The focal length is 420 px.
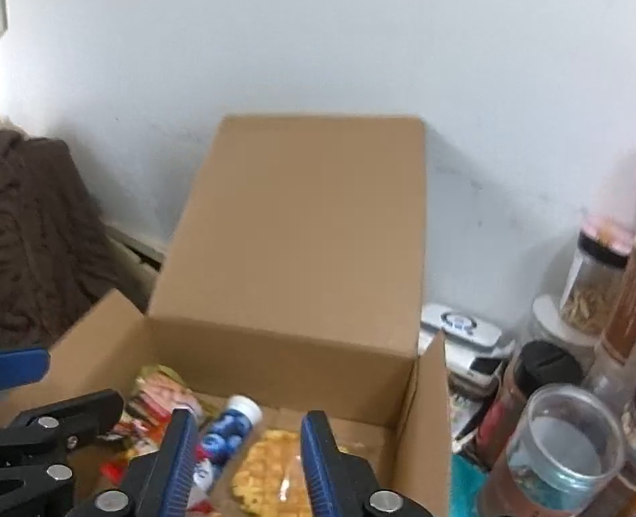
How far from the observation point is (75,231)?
0.71 metres

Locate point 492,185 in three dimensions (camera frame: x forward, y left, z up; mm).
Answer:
(386, -176, 76)

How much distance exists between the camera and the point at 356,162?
1.282 feet

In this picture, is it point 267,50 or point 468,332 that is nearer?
point 468,332

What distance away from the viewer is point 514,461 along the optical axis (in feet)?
0.73

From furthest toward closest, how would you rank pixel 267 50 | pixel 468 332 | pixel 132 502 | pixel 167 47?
pixel 167 47 → pixel 267 50 → pixel 468 332 → pixel 132 502

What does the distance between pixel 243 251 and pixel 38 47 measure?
4.150ft

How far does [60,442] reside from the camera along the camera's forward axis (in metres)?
0.10

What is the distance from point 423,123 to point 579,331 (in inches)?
9.86

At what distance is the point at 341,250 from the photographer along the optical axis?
13.70 inches

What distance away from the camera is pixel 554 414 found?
22.7 centimetres

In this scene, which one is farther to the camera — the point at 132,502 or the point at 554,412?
the point at 554,412

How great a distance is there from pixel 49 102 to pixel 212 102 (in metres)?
0.87

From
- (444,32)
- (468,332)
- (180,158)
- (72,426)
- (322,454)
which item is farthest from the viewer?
(180,158)

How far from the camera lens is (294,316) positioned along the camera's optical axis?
325 mm

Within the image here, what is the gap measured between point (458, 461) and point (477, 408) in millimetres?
69

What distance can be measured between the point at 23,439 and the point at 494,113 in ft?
1.37

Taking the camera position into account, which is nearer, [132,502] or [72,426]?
[132,502]

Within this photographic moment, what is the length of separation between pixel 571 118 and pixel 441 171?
15.2 cm

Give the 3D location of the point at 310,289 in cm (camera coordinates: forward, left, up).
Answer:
(33.4, 0.6, -2.5)

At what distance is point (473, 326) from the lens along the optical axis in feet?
1.36

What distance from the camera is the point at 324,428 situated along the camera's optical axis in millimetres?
103

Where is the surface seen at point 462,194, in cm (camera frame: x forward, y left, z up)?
(41.2, -15.2, 6.8)
